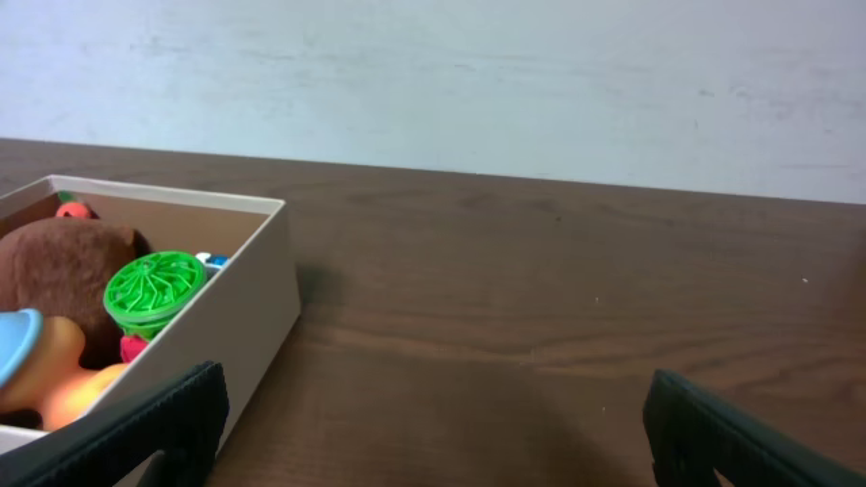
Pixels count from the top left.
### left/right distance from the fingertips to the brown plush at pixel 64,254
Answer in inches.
Left: 9in

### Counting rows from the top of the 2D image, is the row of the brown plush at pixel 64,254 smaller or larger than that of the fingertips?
Smaller

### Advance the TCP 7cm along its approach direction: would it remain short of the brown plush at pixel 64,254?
Yes

